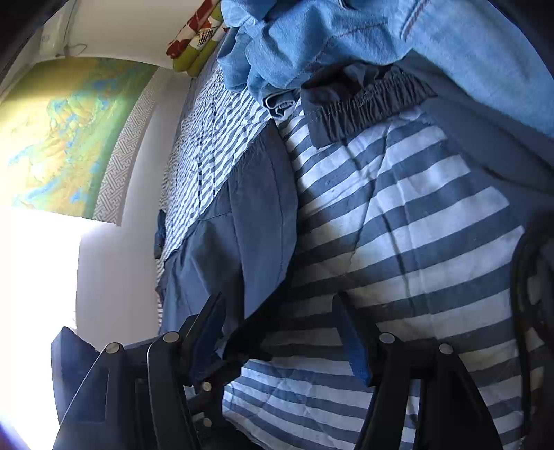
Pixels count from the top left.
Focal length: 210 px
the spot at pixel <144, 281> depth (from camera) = 81.7cm
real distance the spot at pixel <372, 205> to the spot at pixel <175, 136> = 133.6cm
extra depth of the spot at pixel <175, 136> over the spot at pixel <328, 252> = 94.6cm
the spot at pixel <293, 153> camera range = 18.2cm
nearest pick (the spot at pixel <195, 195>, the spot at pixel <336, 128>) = the spot at pixel <336, 128>
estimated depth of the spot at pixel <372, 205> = 12.3cm
